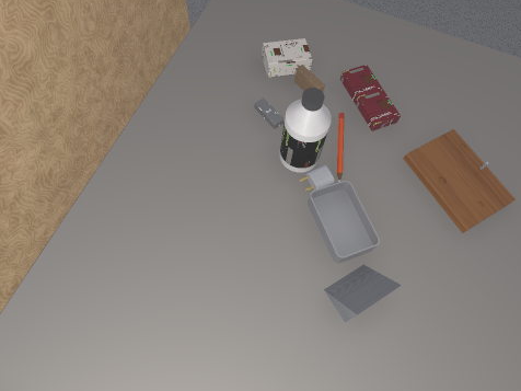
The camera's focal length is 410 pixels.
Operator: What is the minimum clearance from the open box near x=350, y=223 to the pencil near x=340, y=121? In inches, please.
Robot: 0.3 inches
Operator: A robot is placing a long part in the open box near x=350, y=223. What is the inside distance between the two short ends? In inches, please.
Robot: 4.3 inches
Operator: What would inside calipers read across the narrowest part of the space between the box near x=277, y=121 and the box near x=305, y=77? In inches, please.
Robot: 3.0 inches
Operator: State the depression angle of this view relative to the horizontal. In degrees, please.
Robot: 65 degrees
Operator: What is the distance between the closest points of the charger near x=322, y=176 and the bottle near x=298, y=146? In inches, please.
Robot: 0.2 inches
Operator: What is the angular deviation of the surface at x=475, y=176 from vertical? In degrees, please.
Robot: 90 degrees
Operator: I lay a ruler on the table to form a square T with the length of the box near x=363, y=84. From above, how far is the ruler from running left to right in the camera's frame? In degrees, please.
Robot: 27 degrees
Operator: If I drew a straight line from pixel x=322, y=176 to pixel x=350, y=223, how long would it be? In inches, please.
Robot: 3.4 inches
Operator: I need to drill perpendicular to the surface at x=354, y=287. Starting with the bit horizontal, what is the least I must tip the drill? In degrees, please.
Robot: 38 degrees
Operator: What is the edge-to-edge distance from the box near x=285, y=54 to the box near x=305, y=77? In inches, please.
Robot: 0.4 inches
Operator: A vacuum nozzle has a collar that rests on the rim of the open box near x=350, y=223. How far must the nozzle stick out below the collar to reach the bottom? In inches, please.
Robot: 1.0 inches
